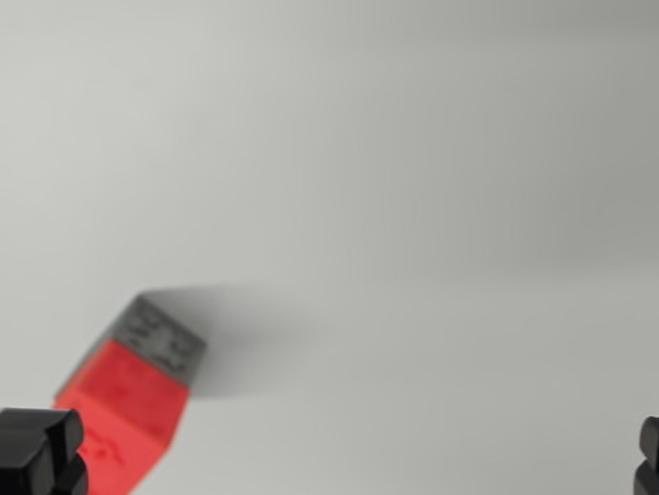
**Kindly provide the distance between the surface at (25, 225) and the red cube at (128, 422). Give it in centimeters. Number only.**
15.0

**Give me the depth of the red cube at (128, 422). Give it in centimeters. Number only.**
34.3

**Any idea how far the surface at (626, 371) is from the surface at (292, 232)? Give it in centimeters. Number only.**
23.4

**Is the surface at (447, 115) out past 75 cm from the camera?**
Nope

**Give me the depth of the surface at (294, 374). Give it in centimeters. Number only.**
45.0

